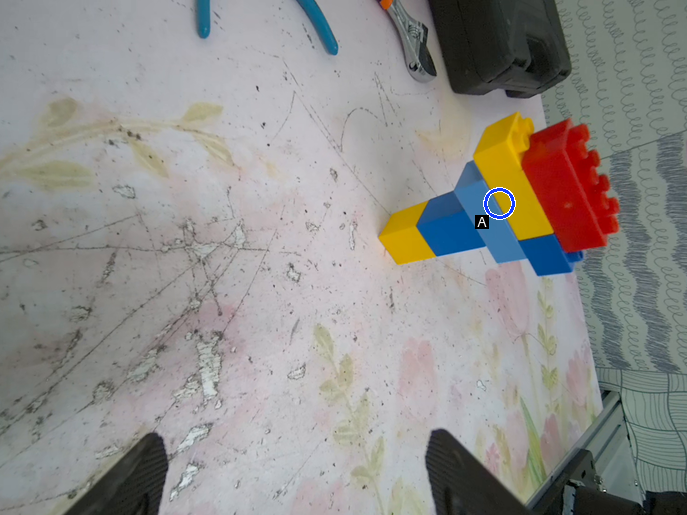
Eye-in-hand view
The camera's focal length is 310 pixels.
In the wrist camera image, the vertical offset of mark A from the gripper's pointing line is 36 mm up.
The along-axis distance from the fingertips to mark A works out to 128 mm.
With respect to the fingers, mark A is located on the right.
